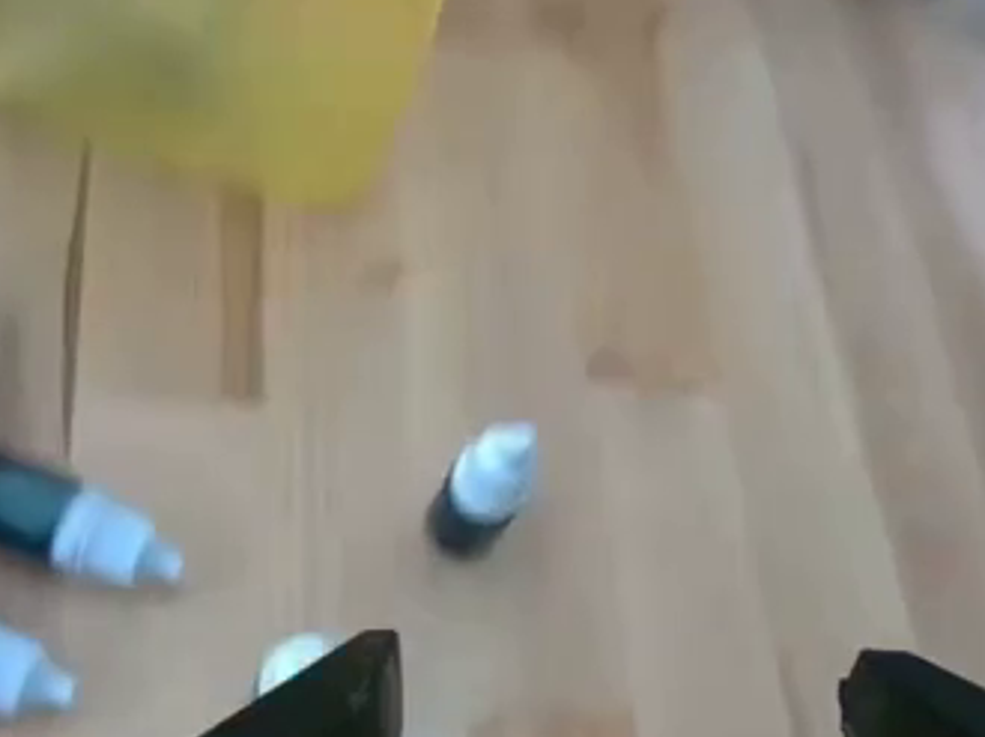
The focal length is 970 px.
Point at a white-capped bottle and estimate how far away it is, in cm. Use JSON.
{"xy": [482, 499], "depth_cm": 21.4}
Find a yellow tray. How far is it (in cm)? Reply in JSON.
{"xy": [228, 70], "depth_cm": 21.9}
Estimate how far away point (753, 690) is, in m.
0.253
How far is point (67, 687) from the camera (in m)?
0.193
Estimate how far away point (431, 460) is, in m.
0.249
